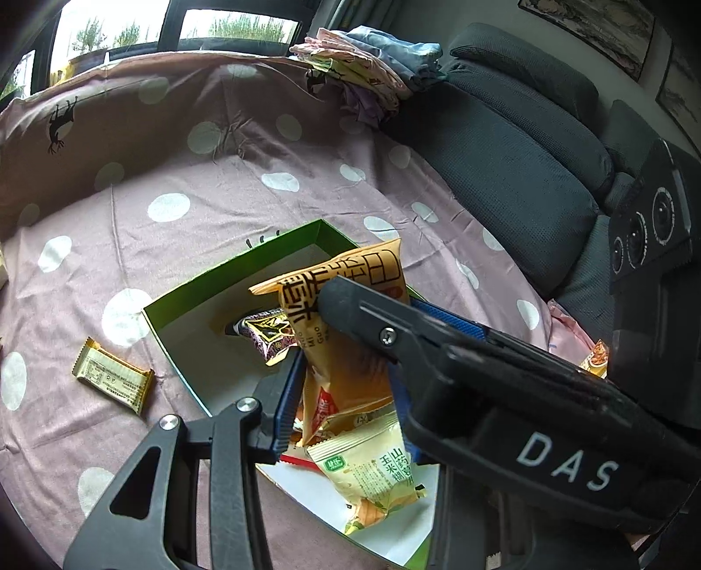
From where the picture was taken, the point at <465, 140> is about 60cm away.
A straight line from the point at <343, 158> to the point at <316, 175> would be 13cm long.
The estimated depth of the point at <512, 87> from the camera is 57cm.
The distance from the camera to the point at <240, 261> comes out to 22cm.
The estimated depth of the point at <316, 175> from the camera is 50cm.
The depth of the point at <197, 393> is 19cm.
